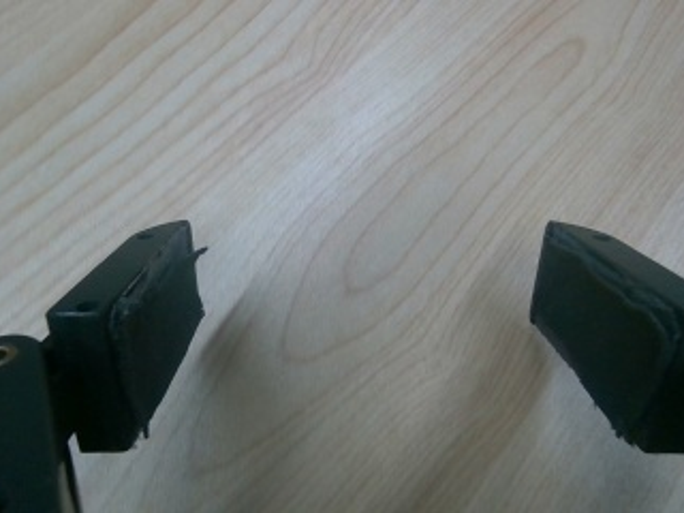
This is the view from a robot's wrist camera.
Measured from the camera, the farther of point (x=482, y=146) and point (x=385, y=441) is point (x=482, y=146).
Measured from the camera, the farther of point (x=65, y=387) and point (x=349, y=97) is point (x=349, y=97).
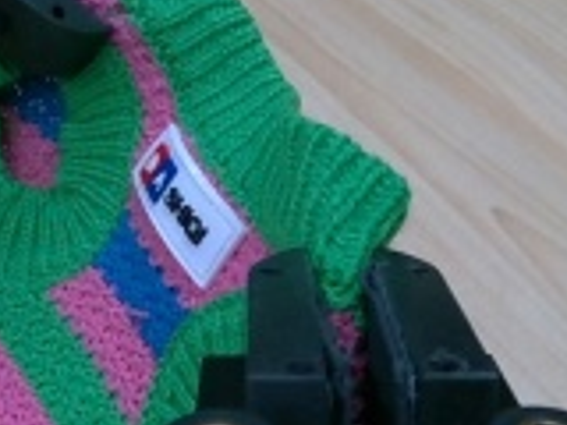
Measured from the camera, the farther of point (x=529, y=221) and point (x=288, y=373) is point (x=529, y=221).
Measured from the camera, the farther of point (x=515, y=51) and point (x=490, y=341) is point (x=515, y=51).
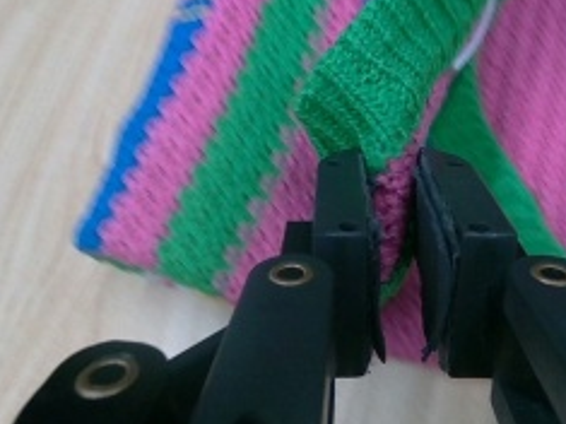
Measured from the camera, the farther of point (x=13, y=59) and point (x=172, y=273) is point (x=13, y=59).
